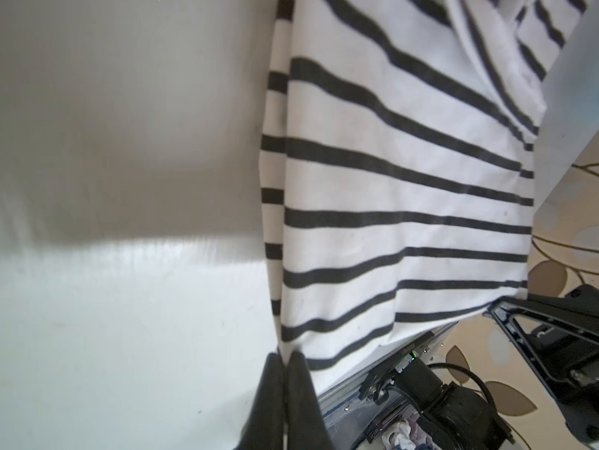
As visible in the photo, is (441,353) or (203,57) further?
(441,353)

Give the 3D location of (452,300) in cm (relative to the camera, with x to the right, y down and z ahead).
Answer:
(10.8, 5.0, 18.5)

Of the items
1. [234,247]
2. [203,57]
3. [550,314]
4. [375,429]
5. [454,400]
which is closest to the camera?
[203,57]

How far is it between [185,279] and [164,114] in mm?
67

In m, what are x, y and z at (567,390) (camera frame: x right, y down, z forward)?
(0.204, 0.119, 0.204)

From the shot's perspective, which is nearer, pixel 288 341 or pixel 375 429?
pixel 288 341

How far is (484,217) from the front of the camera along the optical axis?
0.581 feet

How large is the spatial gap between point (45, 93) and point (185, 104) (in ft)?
0.109

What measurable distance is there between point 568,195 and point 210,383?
704 mm

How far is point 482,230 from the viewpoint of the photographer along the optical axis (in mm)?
181

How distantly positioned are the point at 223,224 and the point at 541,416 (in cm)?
82.2

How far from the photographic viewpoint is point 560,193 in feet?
1.738

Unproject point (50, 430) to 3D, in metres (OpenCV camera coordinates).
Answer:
(-0.114, 0.088, 0.109)

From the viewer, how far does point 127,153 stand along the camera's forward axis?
0.074 m

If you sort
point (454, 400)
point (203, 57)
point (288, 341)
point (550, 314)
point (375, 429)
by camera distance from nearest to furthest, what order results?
1. point (203, 57)
2. point (288, 341)
3. point (550, 314)
4. point (454, 400)
5. point (375, 429)

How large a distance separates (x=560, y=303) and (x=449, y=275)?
112mm

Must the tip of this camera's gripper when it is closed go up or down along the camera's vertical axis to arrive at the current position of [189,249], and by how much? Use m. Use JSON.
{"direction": "up", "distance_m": 0.040}

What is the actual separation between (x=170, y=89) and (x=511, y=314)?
0.274m

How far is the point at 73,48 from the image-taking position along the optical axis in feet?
0.187

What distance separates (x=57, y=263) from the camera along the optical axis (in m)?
0.078

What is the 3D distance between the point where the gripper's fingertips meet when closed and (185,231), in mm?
63

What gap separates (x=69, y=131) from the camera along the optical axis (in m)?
0.064

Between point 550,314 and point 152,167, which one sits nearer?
point 152,167

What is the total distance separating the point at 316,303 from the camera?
10.7cm

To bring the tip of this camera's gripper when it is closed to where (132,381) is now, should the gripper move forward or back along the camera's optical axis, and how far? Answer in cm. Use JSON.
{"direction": "forward", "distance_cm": 2.8}

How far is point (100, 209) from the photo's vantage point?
0.255 ft

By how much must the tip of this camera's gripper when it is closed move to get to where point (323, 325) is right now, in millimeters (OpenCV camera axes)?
(16, -9, 15)
